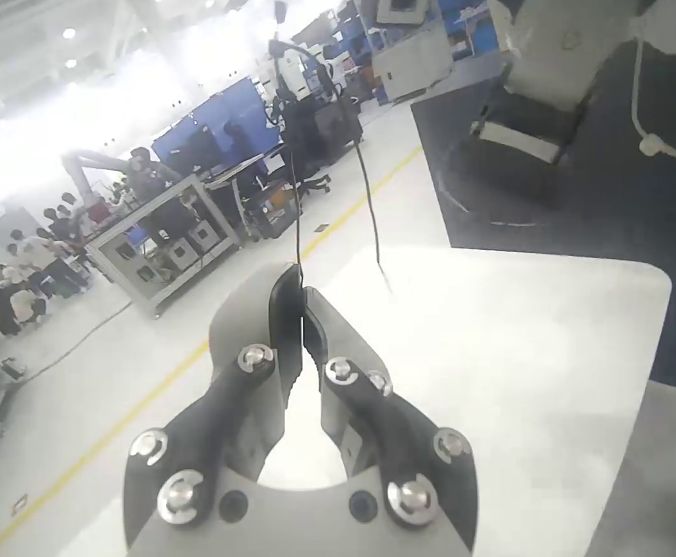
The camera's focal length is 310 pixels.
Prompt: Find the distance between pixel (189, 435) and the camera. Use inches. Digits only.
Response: 2.6

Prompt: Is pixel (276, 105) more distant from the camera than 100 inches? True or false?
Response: True.

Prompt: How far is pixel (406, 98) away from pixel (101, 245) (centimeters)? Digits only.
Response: 511.2

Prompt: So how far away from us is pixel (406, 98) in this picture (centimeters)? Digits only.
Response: 536.2

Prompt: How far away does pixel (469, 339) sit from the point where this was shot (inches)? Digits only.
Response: 19.4

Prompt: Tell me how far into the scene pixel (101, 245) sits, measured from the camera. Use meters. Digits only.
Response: 2.553

